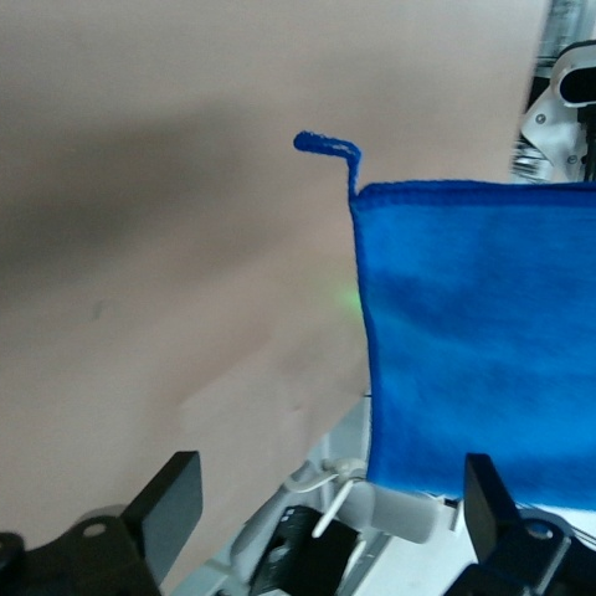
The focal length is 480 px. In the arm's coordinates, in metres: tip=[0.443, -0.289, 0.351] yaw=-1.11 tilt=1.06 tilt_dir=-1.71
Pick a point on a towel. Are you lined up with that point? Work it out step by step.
Towel: pixel (545, 343)
Spot straight below the gripper: left of the image
Gap right in the image: about 0.097 m
Gap up in the image: about 0.014 m
Image right, in the arm's axes = (cos(yaw), sin(yaw)) = (cos(-1.11), sin(-1.11)) = (0.445, -0.896)
Image up, in the arm's axes = (-sin(yaw), cos(yaw)) = (0.896, 0.445)
Move = gap right * image right + gap up * image up = 0.097 * (0.445, -0.896) + 0.014 * (0.896, 0.445) = (0.056, -0.081) m
Target = tip + move = (0.443, -0.289) + (0.056, -0.081) = (0.499, -0.370) m
Length of the move = sqrt(0.056^2 + (-0.081)^2) = 0.098 m
Lined up (within 0.02 m)? 0.098 >= 0.02, so no
